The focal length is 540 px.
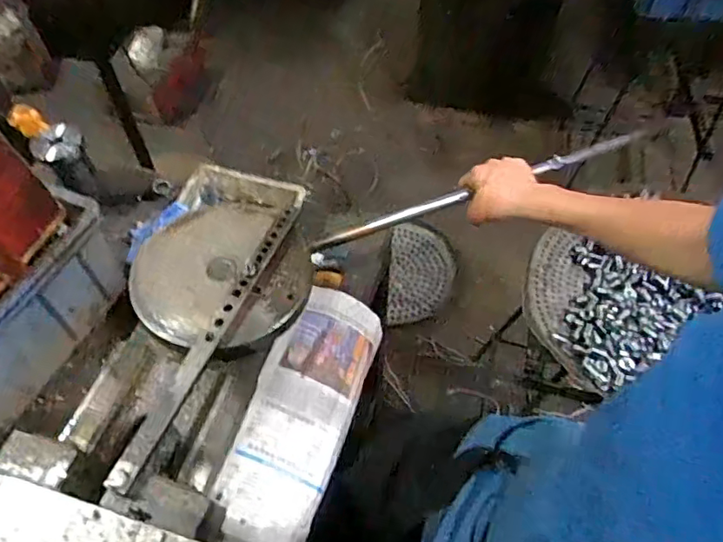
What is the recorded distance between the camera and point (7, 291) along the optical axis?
58.2 cm

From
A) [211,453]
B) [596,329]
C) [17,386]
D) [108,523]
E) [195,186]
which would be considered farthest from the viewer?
[195,186]

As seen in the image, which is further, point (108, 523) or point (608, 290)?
point (608, 290)

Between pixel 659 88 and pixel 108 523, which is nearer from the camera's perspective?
pixel 108 523

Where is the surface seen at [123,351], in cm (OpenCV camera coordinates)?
(-24.0, 8.1, 54.9)

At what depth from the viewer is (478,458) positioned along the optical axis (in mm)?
596

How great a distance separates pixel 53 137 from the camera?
31.01 inches

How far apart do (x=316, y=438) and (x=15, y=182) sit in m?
0.417

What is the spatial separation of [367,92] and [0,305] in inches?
79.49

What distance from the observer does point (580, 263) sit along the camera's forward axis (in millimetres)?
839

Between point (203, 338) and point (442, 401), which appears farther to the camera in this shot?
point (442, 401)

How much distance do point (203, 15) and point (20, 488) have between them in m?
2.562

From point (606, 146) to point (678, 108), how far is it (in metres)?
1.533

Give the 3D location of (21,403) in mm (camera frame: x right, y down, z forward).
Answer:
(-402, 157, 642)

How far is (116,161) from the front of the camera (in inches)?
83.54

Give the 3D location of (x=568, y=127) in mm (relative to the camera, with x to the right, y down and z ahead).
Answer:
(841, -584, 2204)

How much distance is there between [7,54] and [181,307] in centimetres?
196.1

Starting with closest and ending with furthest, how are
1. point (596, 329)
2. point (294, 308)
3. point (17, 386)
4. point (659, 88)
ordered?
point (294, 308) < point (17, 386) < point (596, 329) < point (659, 88)

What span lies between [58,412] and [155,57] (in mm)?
1801

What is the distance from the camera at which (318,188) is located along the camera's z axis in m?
1.852

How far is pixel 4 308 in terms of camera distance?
58.5 cm

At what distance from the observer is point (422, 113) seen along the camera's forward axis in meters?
2.071

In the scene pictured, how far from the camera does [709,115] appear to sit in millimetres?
2008
